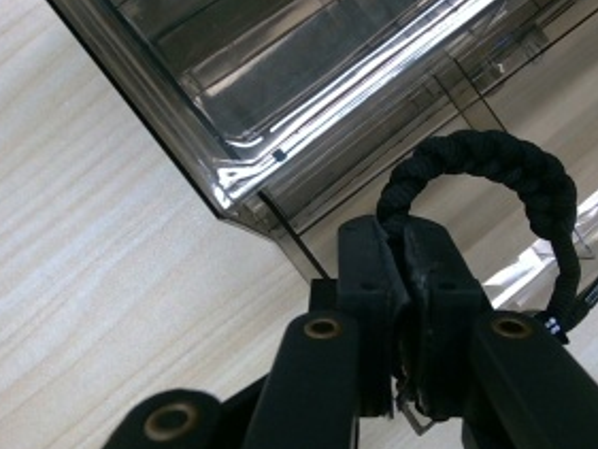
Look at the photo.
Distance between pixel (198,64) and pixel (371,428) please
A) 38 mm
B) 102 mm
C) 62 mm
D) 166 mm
D
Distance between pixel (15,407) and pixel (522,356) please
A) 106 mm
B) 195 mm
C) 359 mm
B
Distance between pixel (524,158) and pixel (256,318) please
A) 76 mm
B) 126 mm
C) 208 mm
B
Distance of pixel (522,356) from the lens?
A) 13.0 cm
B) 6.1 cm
B
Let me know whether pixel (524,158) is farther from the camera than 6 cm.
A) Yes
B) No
A
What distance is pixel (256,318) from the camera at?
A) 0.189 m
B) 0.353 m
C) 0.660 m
A
